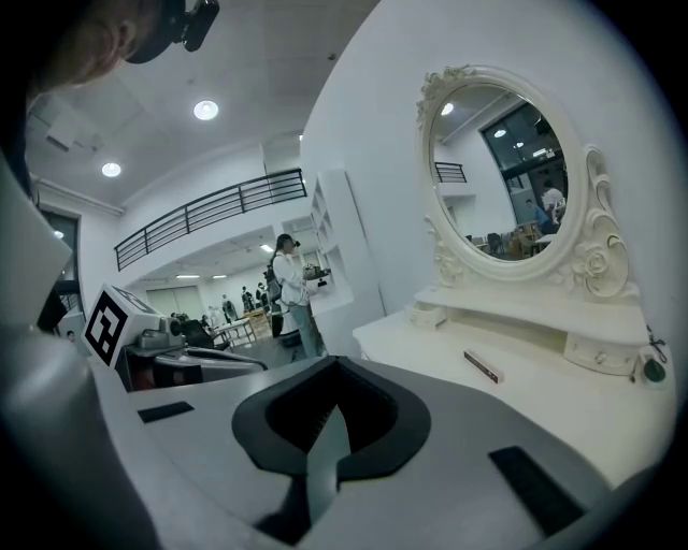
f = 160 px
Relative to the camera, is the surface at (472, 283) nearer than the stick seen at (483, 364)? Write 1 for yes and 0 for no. 0
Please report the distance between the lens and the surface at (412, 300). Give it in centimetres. About 95.4 cm from the camera.
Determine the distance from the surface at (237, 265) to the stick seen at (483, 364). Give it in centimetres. I get 496.5 cm.
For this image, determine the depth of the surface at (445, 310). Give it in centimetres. It's about 54.4 cm away.
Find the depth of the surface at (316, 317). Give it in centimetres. It's roughly 129.0 cm from the lens.
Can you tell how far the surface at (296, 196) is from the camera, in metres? Its depth is about 3.541 m.
